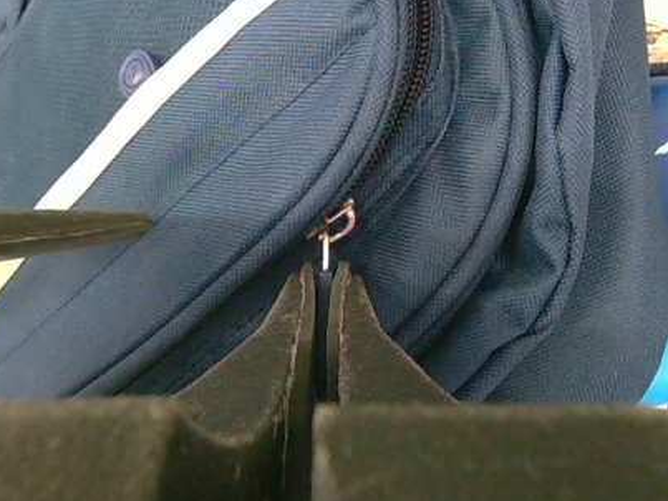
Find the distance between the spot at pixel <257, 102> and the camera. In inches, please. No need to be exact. 6 in.
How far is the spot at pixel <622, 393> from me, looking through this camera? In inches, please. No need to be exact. 6 in.
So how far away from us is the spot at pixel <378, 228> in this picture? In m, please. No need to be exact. 0.16 m.
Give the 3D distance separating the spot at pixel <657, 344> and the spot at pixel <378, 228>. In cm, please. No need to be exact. 7 cm.
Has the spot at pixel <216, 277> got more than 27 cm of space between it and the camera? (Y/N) N.
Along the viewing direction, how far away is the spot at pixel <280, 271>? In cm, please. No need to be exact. 17 cm.
